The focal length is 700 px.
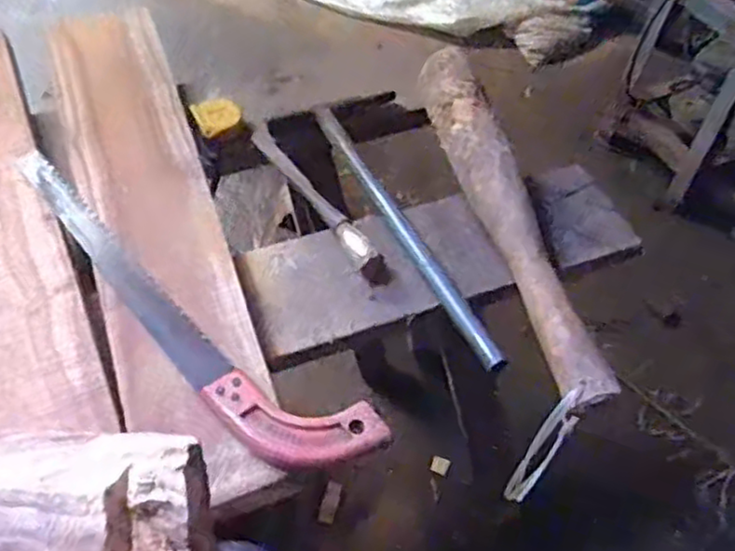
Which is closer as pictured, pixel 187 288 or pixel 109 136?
pixel 187 288

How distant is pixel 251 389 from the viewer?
0.58m

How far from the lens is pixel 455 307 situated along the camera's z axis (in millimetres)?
654

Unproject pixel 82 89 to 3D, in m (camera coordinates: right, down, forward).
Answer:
(-0.330, -0.215, 0.812)

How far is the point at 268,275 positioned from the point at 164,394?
168 mm

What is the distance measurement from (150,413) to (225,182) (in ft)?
3.08

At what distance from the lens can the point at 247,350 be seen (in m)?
0.61

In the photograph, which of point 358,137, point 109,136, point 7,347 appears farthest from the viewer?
point 358,137

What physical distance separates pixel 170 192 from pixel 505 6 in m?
1.26

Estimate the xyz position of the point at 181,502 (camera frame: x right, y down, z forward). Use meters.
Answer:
(-0.068, 0.083, 0.258)

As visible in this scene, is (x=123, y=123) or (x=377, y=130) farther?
(x=377, y=130)

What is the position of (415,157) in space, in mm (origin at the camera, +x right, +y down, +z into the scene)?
(94, -234, 1398)

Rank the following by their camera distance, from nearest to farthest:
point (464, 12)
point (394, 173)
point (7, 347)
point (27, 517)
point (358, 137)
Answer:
point (27, 517), point (7, 347), point (358, 137), point (394, 173), point (464, 12)

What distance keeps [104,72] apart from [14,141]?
0.14 meters

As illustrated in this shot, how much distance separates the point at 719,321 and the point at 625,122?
18.05 inches

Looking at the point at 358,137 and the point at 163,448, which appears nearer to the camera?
the point at 163,448

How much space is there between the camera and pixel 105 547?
0.811 ft

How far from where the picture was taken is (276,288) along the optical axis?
0.69 m

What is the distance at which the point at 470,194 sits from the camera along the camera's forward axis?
2.376 feet

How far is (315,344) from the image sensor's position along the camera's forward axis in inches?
25.82

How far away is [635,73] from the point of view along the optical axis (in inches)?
55.06

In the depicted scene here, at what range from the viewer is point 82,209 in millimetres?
706

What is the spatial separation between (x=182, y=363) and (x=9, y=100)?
17.16 inches
